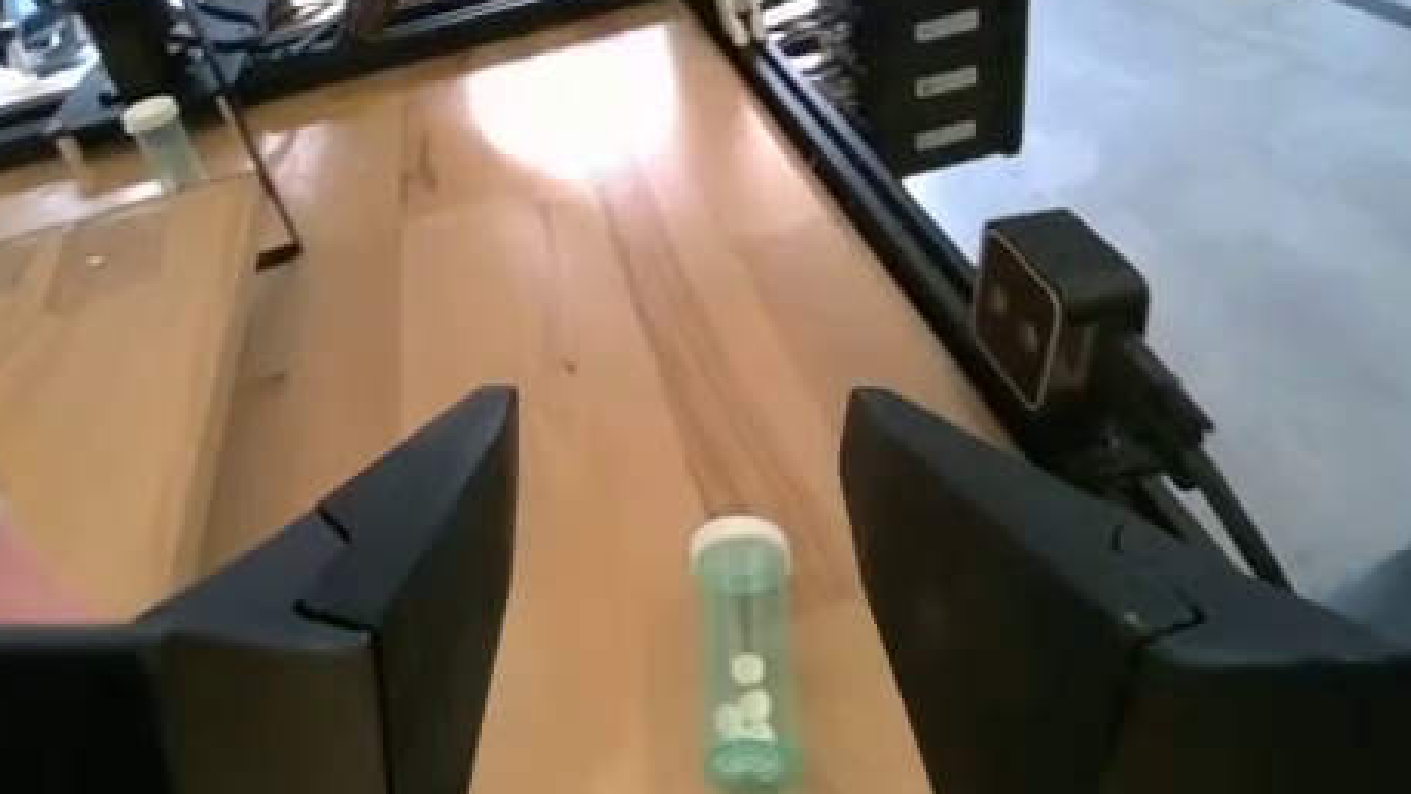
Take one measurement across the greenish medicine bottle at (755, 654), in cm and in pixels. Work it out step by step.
Actual size ≈ 2.1 cm
Endpoints: (705, 656), (788, 653)
Size in pixels = √((788 - 705)² + (656 - 653)²) = 83 px
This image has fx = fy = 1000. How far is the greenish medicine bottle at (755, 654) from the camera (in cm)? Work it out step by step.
Depth = focal length · actual size / size in pixels = 1000 · 2.1 / 83 = 25.3 cm
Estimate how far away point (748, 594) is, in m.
0.26
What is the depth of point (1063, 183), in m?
1.85
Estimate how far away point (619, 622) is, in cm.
27.5
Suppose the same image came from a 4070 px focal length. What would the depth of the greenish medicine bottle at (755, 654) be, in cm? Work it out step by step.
Depth = focal length · actual size / size in pixels = 4070 · 2.1 / 83 = 103.0 cm
